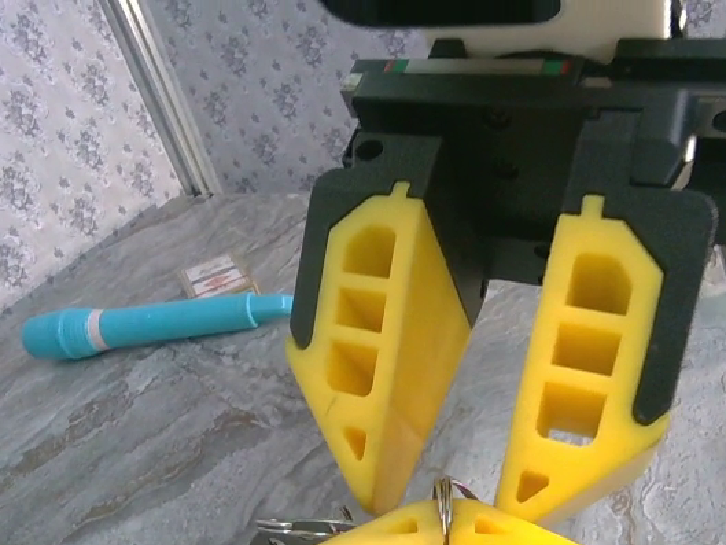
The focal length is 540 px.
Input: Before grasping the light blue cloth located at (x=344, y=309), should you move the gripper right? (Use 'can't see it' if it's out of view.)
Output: can't see it
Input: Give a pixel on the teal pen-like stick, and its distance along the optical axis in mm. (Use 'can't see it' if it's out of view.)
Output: (x=154, y=324), 465 millimetres
